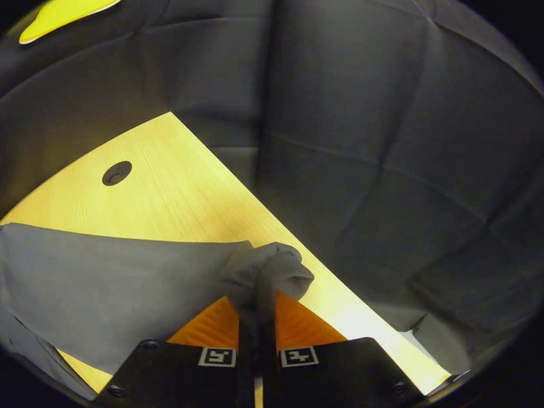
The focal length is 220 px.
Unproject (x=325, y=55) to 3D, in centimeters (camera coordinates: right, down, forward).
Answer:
(10.3, -29.3, 28.7)

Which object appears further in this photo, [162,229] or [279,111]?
[279,111]

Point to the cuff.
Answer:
[266, 275]

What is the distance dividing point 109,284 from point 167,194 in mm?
147

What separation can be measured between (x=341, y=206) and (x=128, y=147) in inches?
18.45

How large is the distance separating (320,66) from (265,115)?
0.192 metres

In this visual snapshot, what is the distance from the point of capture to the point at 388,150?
354mm

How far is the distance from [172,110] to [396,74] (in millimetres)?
450

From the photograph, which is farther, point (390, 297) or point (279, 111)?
point (390, 297)

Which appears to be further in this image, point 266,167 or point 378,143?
point 266,167

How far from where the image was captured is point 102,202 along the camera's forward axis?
24.2cm

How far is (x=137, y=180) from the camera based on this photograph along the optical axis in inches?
10.64

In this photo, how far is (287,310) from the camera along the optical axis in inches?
4.30

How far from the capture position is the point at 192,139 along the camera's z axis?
0.328 m

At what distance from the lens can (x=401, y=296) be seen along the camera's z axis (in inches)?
19.40

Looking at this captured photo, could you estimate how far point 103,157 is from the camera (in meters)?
0.304

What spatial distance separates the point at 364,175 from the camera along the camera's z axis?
1.352 feet

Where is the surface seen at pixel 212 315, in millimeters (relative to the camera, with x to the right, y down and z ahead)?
(-31, 70, 102)
